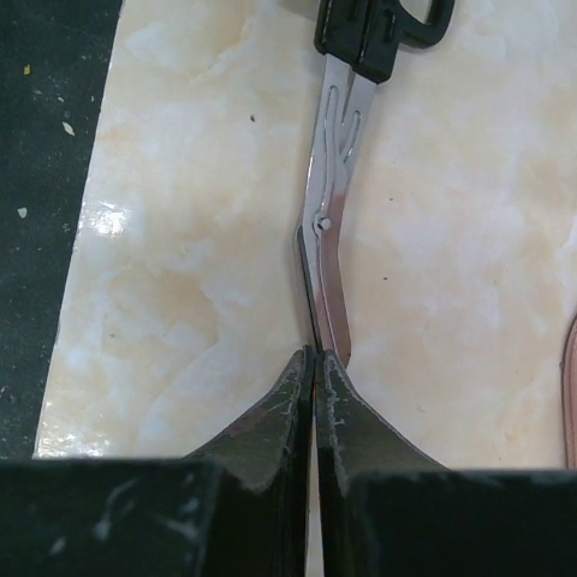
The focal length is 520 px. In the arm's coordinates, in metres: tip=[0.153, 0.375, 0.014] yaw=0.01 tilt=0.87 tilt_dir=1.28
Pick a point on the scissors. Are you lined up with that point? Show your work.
Scissors: pixel (364, 27)
Spot straight below the gripper: (309, 360)
Error right in the picture ≈ 0.011 m
Error up in the picture ≈ 0.093 m
Picture right, in the arm's axes = (cos(yaw), sin(yaw)) = (cos(0.01), sin(0.01)) = (1.000, 0.010)
Picture up, in the arm's axes = (-sin(yaw), cos(yaw)) = (-0.010, 1.000)
Move = error right × picture right + error up × picture up = 0.011 × (1.000, 0.010) + 0.093 × (-0.010, 1.000) = (0.010, 0.093) m
Goal = tip + move = (0.153, 0.375) + (0.010, 0.093) = (0.163, 0.468) m
Distance to move = √(0.010² + 0.093²) = 0.094 m
Lined up (within 0.02 m)? 0.094 ≥ 0.02, so no
